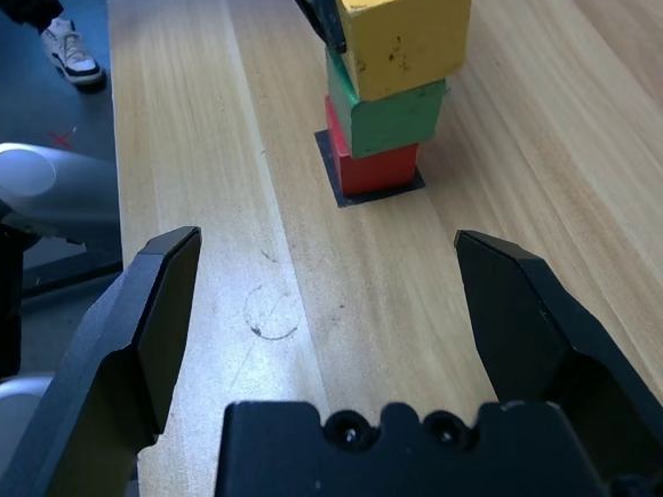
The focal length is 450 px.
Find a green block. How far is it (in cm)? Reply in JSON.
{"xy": [400, 120], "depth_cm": 19.3}
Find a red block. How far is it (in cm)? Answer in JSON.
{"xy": [384, 170], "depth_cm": 22.9}
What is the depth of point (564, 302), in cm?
8.8
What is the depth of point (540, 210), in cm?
22.8
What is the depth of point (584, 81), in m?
0.259
